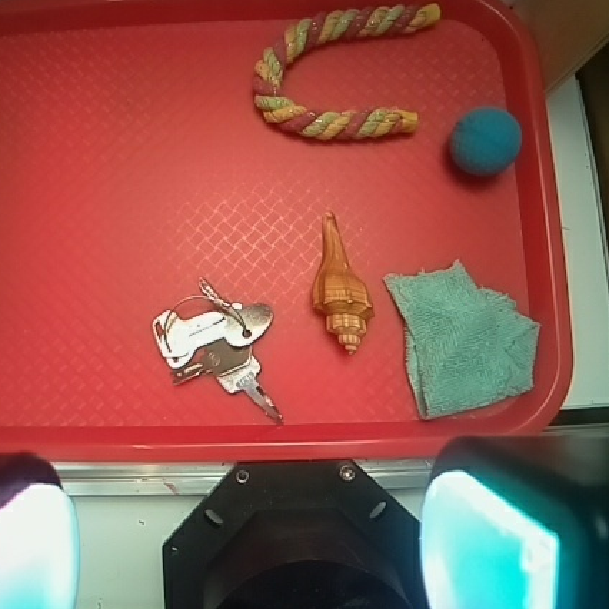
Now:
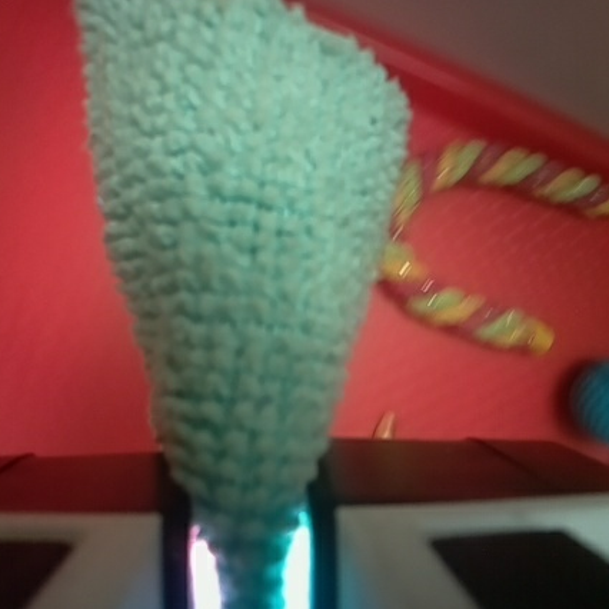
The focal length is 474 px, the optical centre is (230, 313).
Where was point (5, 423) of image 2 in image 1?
[64, 327]
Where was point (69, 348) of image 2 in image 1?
[90, 258]
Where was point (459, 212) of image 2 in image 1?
[317, 68]
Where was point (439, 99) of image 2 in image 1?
[271, 5]
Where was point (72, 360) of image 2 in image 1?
[94, 266]
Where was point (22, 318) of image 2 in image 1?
[52, 251]
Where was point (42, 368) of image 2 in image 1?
[76, 279]
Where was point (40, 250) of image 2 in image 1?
[49, 204]
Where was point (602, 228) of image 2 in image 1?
[427, 37]
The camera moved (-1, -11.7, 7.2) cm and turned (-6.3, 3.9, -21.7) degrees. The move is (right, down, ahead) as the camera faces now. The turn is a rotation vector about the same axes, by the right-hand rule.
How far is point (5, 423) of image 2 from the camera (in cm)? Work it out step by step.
In image 1: (64, 327)
Lens distortion: small
Without the rotation = (64, 327) rotated by (6.3, -3.9, 21.7) degrees = (43, 205)
Parallax in y = 205 − 423 = -218 px
Pixels from centre = 205 − 313 = -108 px
Depth = (focal length × move down − pixels from centre × move ahead) / parallax = (474 × (-11.7) − (-108) × 7.2) / (-218) = (-5545.8 − (-777.6)) / (-218) = -4768.2 / (-218) = 21.9 cm
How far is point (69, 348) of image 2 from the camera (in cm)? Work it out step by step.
In image 1: (90, 258)
Lens distortion: small
Without the rotation = (90, 258) rotated by (6.3, -3.9, 21.7) degrees = (93, 147)
Parallax in y = 147 − 348 = -201 px
Pixels from centre = 147 − 313 = -166 px
Depth = (focal length × move down − pixels from centre × move ahead) / parallax = (474 × (-11.7) − (-166) × 7.2) / (-201) = (-5545.8 − (-1195.2)) / (-201) = -4350.6 / (-201) = 21.6 cm
